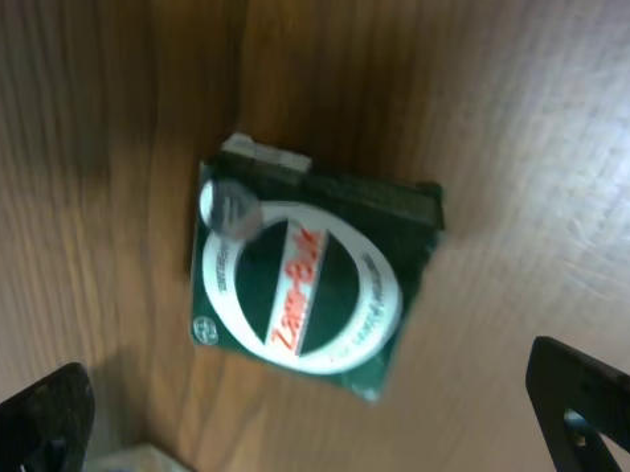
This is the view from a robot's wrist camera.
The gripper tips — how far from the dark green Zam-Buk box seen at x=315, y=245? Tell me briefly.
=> 3.5 centimeters in a straight line.
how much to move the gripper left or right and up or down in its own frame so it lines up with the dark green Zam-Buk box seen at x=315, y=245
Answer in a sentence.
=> Move the gripper 0.5 centimeters right and 2.3 centimeters up.
